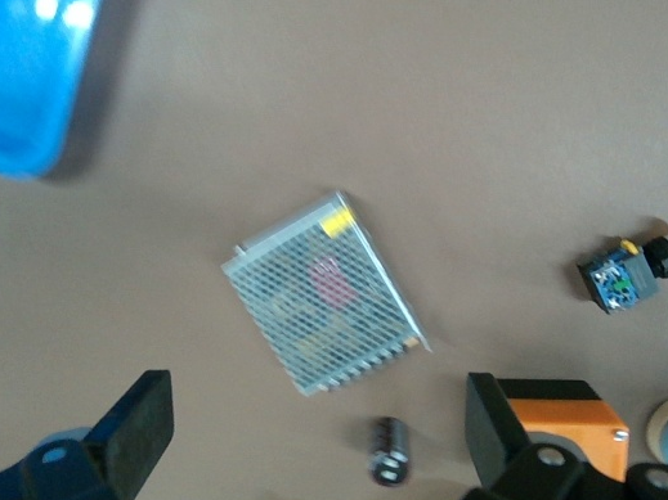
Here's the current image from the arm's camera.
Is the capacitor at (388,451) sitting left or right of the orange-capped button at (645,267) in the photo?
Left.
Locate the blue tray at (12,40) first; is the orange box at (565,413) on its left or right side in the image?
Right.
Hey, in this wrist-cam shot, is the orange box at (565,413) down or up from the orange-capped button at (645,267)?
Down.
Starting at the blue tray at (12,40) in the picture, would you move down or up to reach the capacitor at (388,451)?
Down.
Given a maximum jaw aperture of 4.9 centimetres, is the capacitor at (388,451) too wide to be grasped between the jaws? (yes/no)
No.
